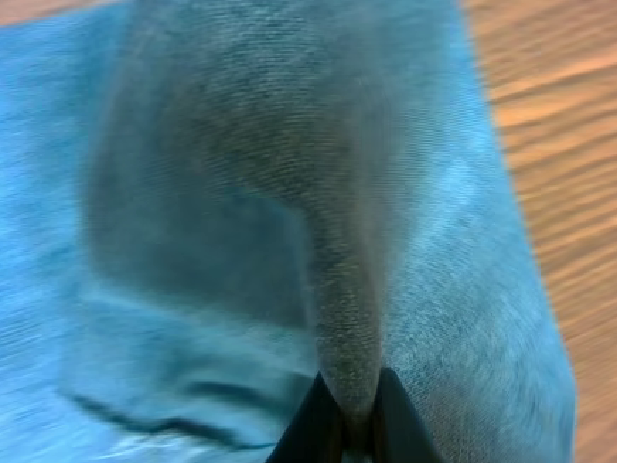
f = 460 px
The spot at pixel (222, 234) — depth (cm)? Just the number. 16.8
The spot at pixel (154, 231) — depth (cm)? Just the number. 16.6
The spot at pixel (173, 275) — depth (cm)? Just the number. 16.9
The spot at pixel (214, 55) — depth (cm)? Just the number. 15.5
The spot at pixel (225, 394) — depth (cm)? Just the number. 18.3
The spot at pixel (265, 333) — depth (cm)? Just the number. 17.4
